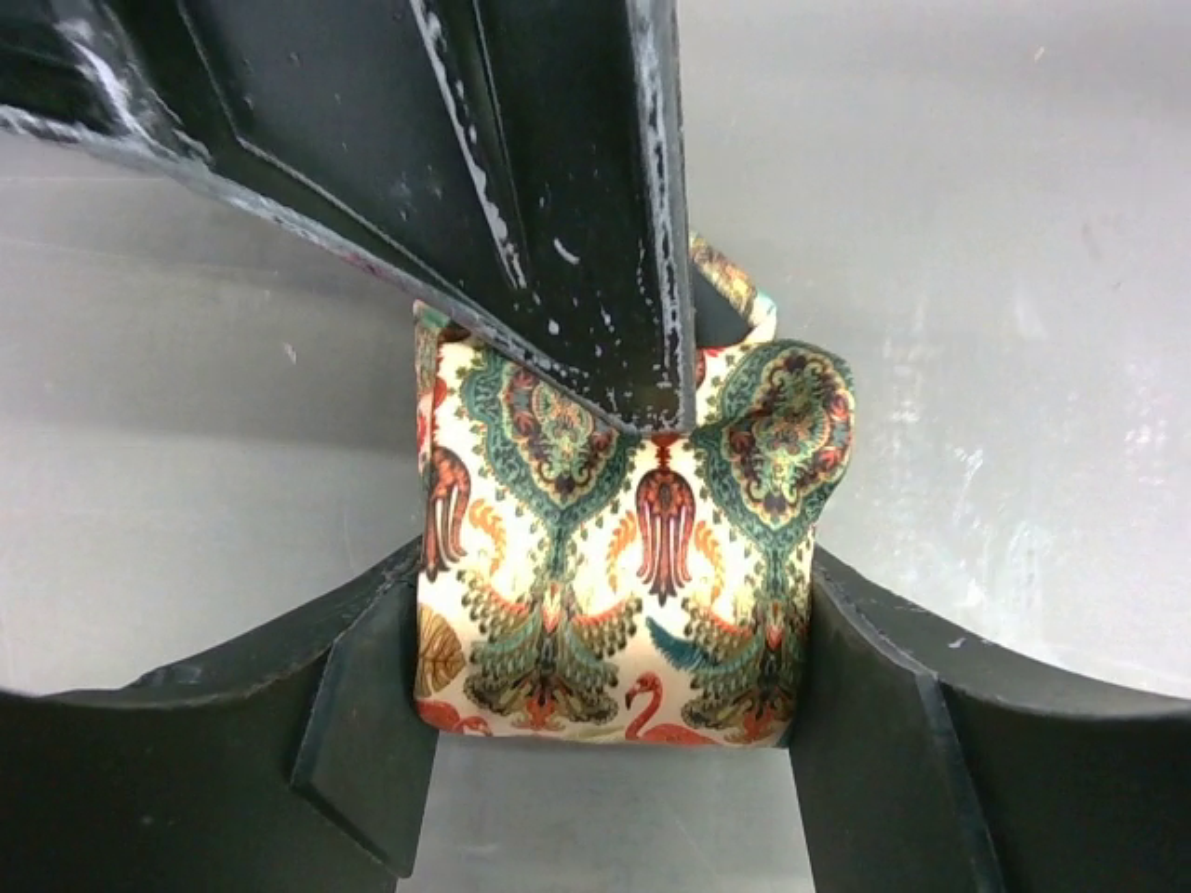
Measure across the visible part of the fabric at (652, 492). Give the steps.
Real size ≈ 6.0 cm
Edge pixels: (425, 492), (830, 492)
Size in pixels = 830 - 425 = 405 px
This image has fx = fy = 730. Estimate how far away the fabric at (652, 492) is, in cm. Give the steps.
Distance = focal length · real size / size in pixels = 730 · 6.0 / 405 = 10.8 cm
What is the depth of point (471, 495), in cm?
10.7
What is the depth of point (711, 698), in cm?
10.6
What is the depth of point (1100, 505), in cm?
15.8
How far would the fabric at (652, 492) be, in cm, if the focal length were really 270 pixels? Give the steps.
Distance = focal length · real size / size in pixels = 270 · 6.0 / 405 = 4.0 cm
